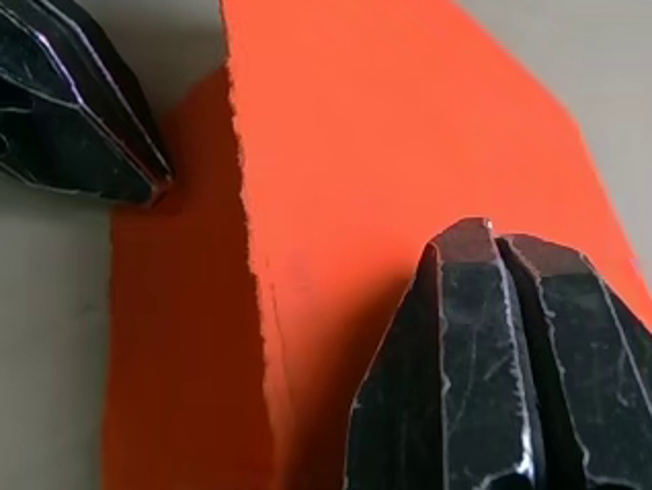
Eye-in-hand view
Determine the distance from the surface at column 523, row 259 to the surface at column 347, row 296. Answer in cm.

The actual distance between the surface at column 523, row 259 and the surface at column 347, row 296 is close to 2 cm.

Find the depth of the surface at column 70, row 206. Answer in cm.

From the lens, the surface at column 70, row 206 is about 13 cm away.

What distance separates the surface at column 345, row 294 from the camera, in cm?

From where the picture was taken, the surface at column 345, row 294 is about 9 cm away.

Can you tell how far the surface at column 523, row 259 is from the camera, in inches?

The camera sees the surface at column 523, row 259 at a depth of 3 in.

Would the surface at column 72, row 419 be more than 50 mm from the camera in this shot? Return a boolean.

true

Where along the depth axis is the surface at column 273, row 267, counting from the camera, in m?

Along the camera's viewing axis, the surface at column 273, row 267 is 0.09 m out.

